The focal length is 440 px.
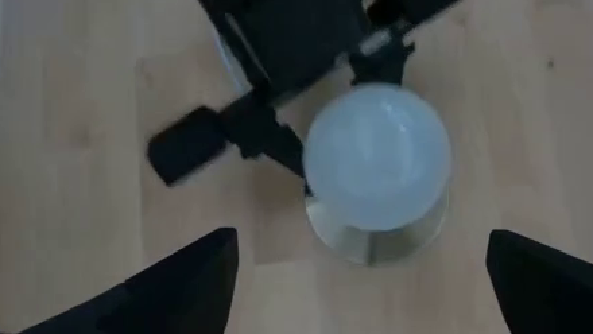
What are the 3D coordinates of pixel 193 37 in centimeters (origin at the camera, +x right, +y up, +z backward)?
(-8.3, 10.5, -36.0)

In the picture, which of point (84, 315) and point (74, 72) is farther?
point (74, 72)

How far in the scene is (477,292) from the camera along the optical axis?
0.281m

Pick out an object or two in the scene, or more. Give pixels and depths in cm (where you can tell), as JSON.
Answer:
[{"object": "lightbulb", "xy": [378, 152], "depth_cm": 17.3}, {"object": "metallic socket", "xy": [373, 237]}]

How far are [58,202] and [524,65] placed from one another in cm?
36.9

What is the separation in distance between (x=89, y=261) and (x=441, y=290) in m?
0.260

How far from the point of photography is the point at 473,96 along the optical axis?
30.7 centimetres

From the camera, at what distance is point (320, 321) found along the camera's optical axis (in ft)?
0.976

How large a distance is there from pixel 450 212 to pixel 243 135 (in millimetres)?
156

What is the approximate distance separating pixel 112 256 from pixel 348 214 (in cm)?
23.0

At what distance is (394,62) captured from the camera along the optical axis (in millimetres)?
235

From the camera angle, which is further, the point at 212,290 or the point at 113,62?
the point at 113,62

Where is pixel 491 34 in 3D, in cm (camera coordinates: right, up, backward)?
(14.3, 9.7, -31.3)

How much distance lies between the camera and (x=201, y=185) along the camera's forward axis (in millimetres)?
333

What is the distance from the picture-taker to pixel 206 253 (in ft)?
0.296

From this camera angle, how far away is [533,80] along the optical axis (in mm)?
301

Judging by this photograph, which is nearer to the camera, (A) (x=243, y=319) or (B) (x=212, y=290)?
(B) (x=212, y=290)

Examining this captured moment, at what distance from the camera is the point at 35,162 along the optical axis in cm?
36.6
